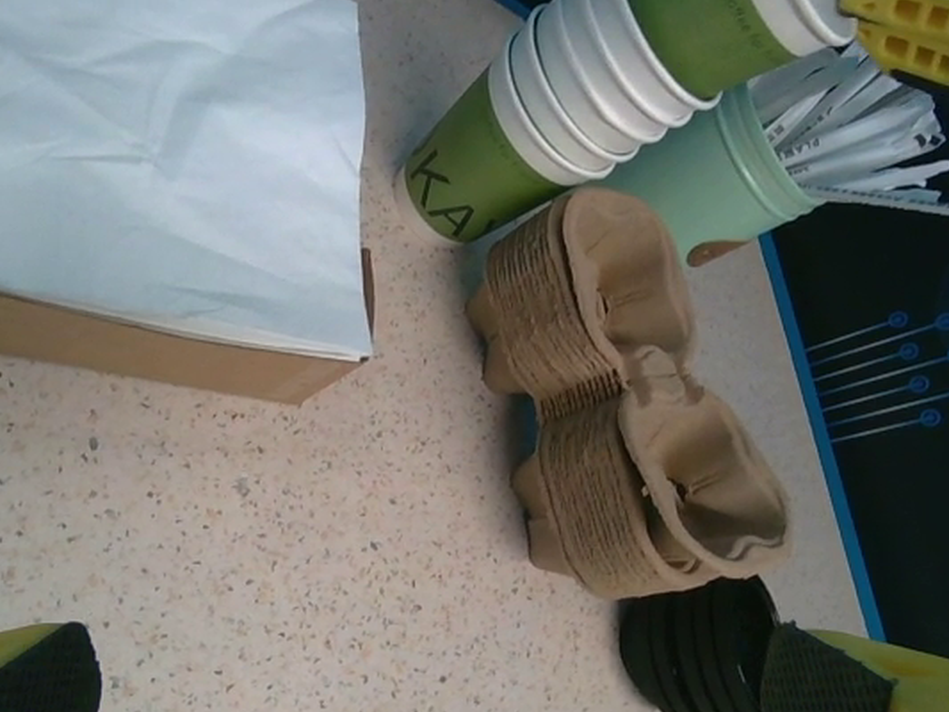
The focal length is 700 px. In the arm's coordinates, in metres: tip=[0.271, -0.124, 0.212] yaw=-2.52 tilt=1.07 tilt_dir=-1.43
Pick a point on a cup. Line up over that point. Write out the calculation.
Cup: pixel (718, 34)
Where the gripper would land: (54, 689)
Offset right in the picture ≈ 0.149 m
Offset up in the picture ≈ 0.244 m
Picture right, in the arm's axes = (cos(yaw), sin(yaw)) = (cos(-2.52), sin(-2.52)) = (-0.813, -0.582)
Picture up, in the arm's axes = (-sin(yaw), cos(yaw)) = (0.582, -0.813)
Move = offset right × picture right + offset up × picture up = 0.149 × (-0.813, -0.582) + 0.244 × (0.582, -0.813) = (0.021, -0.285) m
New position = tip + move = (0.271, -0.124) + (0.021, -0.285) = (0.292, -0.409) m
Distance to move = √(0.021² + (-0.285)²) = 0.286 m
Lined up already (within 0.02 m)? 0.286 ≥ 0.02, so no
